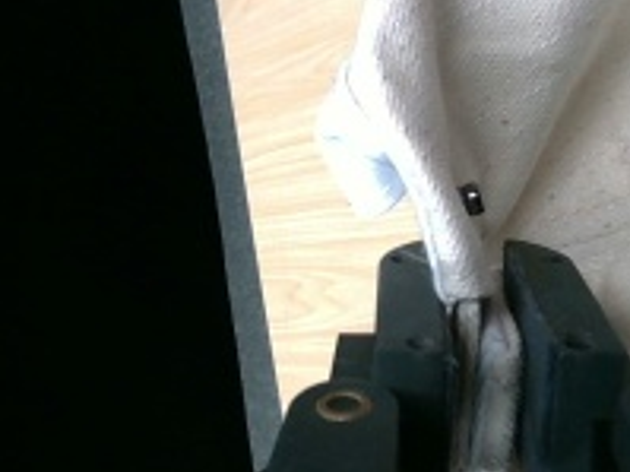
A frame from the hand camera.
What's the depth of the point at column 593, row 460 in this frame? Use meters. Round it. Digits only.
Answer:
0.08
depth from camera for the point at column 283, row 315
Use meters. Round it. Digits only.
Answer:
0.59
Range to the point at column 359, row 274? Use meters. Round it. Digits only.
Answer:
0.52
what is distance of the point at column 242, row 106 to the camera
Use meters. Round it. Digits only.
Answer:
0.59
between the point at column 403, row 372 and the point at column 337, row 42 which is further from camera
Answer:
point at column 337, row 42
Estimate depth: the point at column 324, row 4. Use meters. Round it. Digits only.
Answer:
0.51
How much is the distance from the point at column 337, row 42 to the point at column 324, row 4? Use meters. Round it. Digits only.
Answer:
0.03
